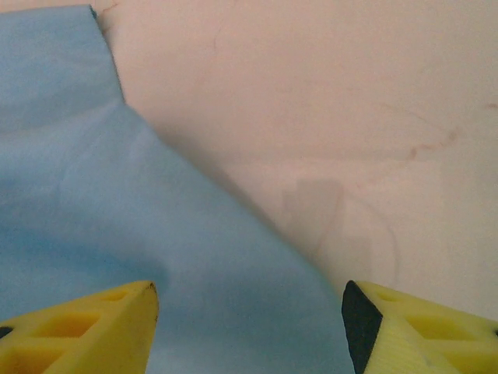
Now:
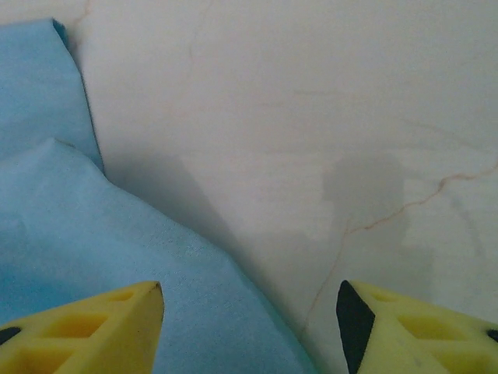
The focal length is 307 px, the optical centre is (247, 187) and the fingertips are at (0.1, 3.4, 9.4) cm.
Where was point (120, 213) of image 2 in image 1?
[162, 171]
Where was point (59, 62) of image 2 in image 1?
[92, 44]
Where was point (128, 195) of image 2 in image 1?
[173, 154]
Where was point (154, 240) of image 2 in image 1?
[190, 198]
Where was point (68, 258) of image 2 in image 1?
[102, 220]
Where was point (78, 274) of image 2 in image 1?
[112, 235]
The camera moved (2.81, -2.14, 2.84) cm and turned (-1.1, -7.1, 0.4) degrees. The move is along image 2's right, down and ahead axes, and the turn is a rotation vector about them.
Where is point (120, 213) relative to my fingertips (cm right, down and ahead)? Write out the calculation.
Match in image 1: (162, 171)
Lens distortion: small
With the camera's turn undone = (162, 171) rotated by (1.1, 7.1, -0.4) degrees = (202, 166)
Shift in x = 202 − 120 = 82 px
Pixels from centre = 202 − 247 = -45 px
Depth = (focal length × move right − pixels from centre × move ahead) / shift = (307 × 2.81 − (-45) × 2.84) / 82 = (862.67 − (-127.8)) / 82 = 990.47 / 82 = 12.1 cm
Right of the camera = (x − centre x) × depth / focal length = (120 − 247) × 12.1 / 307 = -5.0 cm
Down from the camera = (y − centre y) × depth / focal length = (213 − 187) × 12.1 / 307 = 1.0 cm
Offset = (right, down, depth) − fingertips = (-5.0, 1.0, 12.1) − (0.1, 3.4, 9.4) = (-5.1, -2.4, 2.7) cm
Would closing now pinch that exact spot? no
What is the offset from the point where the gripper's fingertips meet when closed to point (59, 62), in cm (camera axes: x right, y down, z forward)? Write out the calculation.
Match in image 1: (92, 44)
Lens distortion: small
With the camera's turn undone = (92, 44) rotated by (1.1, 7.1, -0.4) degrees = (135, 45)
Shift in x = 135 − 59 = 76 px
Pixels from centre = 135 − 247 = -112 px
Depth = (focal length × move right − pixels from centre × move ahead) / shift = (307 × 2.81 − (-112) × 2.84) / 76 = (862.67 − (-318.08)) / 76 = 1180.75 / 76 = 15.5 cm
Right of the camera = (x − centre x) × depth / focal length = (59 − 247) × 15.5 / 307 = -9.5 cm
Down from the camera = (y − centre y) × depth / focal length = (62 − 187) × 15.5 / 307 = -6.3 cm
Offset = (right, down, depth) − fingertips = (-9.5, -6.3, 15.5) − (0.1, 3.4, 9.4) = (-9.6, -9.7, 6.1) cm
Would closing now pinch that exact spot? no
